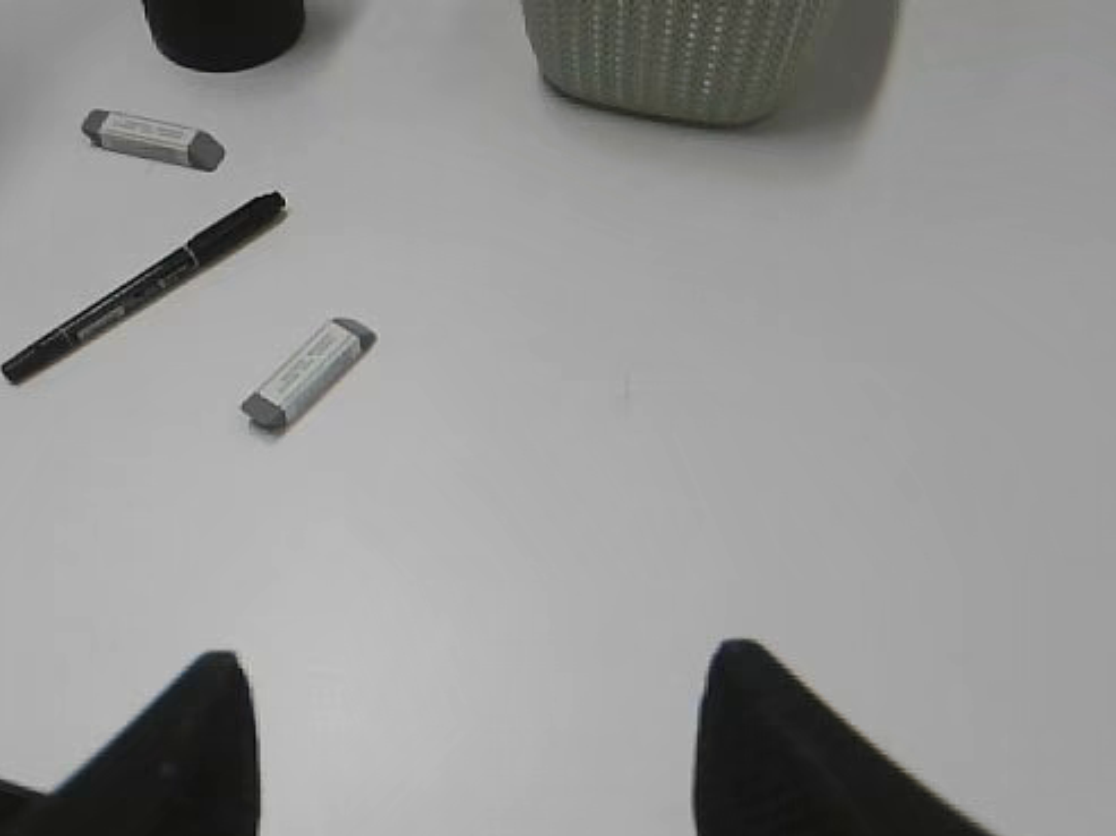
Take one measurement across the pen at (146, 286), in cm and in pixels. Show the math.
Physical span: about 13.8 cm
Edges: (7, 379), (280, 198)
Span in pixels = sqrt((280 - 7)^2 + (379 - 198)^2) = 328 px
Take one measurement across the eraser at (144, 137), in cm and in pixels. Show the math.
Physical span: about 6.5 cm
Edges: (85, 124), (222, 154)
Span in pixels = sqrt((222 - 85)^2 + (154 - 124)^2) = 140 px
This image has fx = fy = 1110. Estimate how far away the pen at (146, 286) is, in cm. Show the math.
Distance = focal length * physical span / span in pixels = 1110 * 13.8 / 328 = 46.7 cm
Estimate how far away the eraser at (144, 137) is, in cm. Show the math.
Distance = focal length * physical span / span in pixels = 1110 * 6.5 / 140 = 51.5 cm
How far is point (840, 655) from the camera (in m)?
0.374
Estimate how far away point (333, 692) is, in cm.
37.1
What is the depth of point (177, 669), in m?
0.377
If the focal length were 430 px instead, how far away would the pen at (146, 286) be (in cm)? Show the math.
Distance = focal length * physical span / span in pixels = 430 * 13.8 / 328 = 18.1 cm
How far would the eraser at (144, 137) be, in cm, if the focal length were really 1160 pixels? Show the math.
Distance = focal length * physical span / span in pixels = 1160 * 6.5 / 140 = 53.9 cm
